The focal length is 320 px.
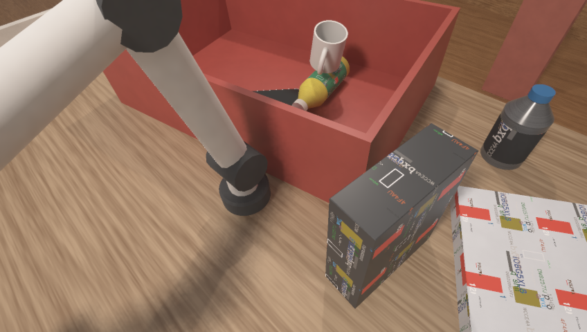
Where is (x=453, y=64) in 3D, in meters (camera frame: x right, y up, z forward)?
(1.074, 0.680, 2.136)

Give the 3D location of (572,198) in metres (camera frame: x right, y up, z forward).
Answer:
(0.447, -0.052, 0.511)

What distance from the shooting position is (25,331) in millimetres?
427

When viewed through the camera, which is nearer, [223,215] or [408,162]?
[408,162]

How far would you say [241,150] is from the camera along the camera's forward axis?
43.9cm

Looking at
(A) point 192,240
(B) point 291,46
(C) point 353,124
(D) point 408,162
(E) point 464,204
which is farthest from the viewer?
(B) point 291,46

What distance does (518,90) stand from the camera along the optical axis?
1.803 meters

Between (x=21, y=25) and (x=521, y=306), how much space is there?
1.107 m

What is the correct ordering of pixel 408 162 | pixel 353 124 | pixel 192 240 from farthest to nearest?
pixel 353 124 → pixel 192 240 → pixel 408 162

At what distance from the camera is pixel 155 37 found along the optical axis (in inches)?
10.30

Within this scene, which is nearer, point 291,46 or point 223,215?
point 223,215

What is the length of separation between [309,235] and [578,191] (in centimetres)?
44.4

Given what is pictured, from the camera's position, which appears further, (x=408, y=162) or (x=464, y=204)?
(x=464, y=204)

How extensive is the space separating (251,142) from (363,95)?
0.305 metres

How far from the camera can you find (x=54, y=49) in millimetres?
207

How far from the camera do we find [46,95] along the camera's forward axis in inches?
8.06

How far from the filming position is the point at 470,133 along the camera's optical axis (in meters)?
0.615

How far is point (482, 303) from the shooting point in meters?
0.381

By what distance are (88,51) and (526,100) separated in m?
0.561

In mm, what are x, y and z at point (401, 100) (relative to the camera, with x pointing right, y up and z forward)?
(149, 91, 442)

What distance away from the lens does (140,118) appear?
70.1 centimetres

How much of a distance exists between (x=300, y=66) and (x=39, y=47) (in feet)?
2.100

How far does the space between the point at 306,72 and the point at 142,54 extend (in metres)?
0.536
